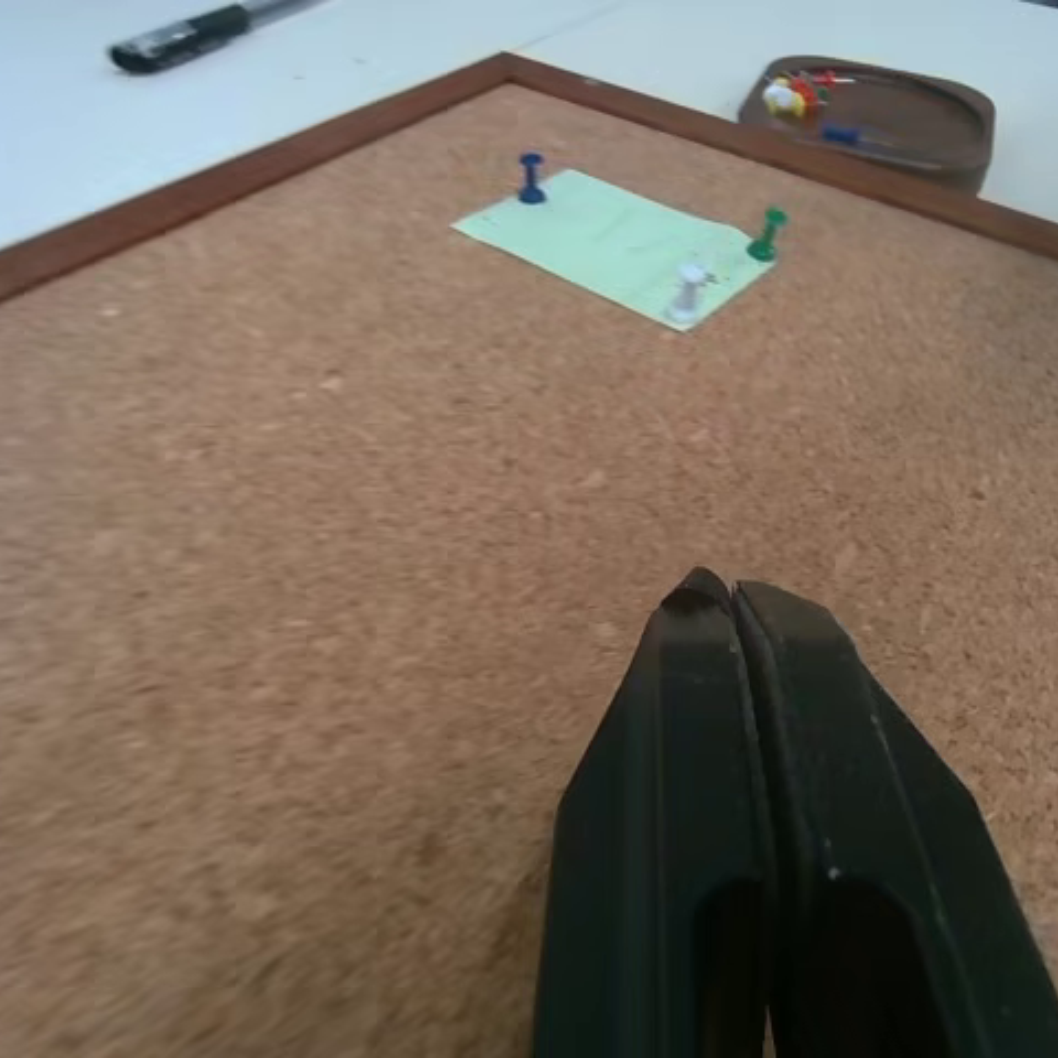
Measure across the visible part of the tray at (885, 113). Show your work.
Physical size ~ 9.2 cm
Edges: (761, 74), (992, 148)
Apparent size = sqrt((992 - 761)**2 + (148 - 74)**2) = 243 px
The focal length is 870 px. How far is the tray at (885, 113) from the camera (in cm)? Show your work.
Depth = focal length * physical size / apparent size = 870 * 9.2 / 243 = 32.9 cm
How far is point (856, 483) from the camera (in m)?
0.169
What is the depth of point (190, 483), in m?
0.155
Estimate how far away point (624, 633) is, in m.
0.140
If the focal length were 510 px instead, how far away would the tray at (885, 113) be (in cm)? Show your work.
Depth = focal length * physical size / apparent size = 510 * 9.2 / 243 = 19.3 cm
